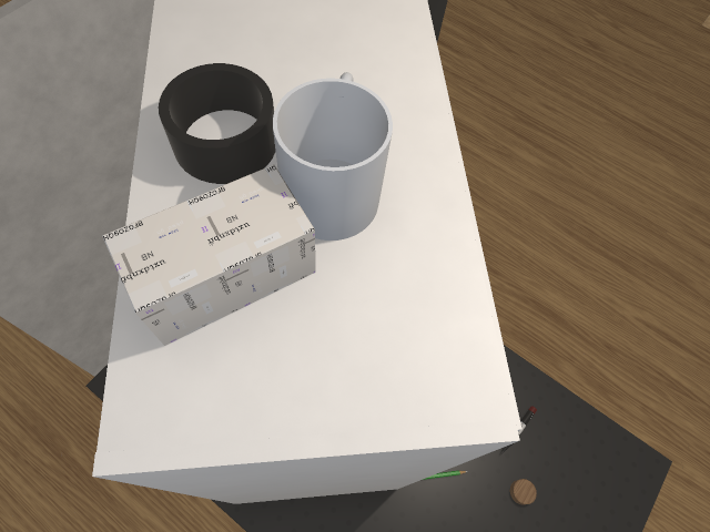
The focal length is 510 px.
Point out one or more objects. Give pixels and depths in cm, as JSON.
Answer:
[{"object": "mug", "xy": [333, 140], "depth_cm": 43.8}, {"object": "box", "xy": [213, 254], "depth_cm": 33.9}, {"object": "cylinder", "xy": [523, 491], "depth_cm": 92.9}]

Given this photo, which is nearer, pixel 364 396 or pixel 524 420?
pixel 364 396

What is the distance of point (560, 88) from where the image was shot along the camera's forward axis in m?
2.447

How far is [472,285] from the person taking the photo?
0.418 metres

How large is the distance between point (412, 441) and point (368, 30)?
1.370 feet

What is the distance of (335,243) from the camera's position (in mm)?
428

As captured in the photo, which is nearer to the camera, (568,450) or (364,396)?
(364,396)

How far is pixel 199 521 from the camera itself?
1544 mm

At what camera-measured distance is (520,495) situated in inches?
36.43

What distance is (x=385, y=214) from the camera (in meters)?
0.443

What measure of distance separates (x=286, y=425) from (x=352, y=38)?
15.58 inches

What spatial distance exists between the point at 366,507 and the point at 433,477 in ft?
0.435

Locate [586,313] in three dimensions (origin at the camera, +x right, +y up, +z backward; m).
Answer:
(0.870, -0.177, -1.930)

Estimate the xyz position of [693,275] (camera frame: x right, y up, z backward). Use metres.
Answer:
(1.342, -0.037, -2.032)

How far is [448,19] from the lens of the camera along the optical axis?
2615 mm

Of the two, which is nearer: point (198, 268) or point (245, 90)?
point (198, 268)

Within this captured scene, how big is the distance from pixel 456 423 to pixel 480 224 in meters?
1.786

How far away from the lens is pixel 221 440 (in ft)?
1.160
